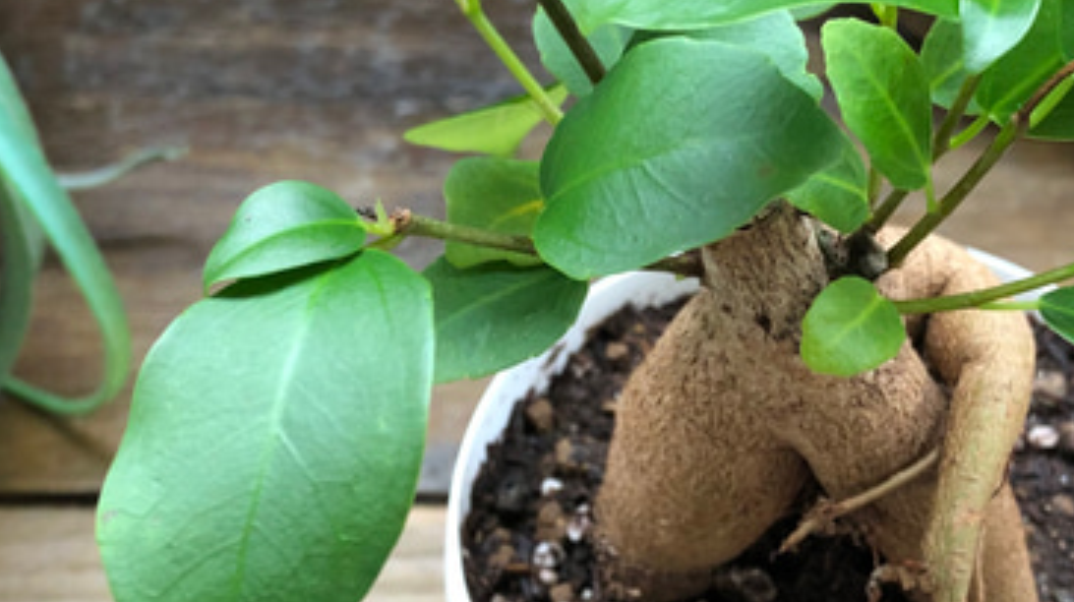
1. Quick check: width of the exposed root at [833, 444]? Round it.
Roughly 6 centimeters.
2. Find the distance between the green leaf at [269, 473] and the camera. Round it.
Roughly 27 centimeters.
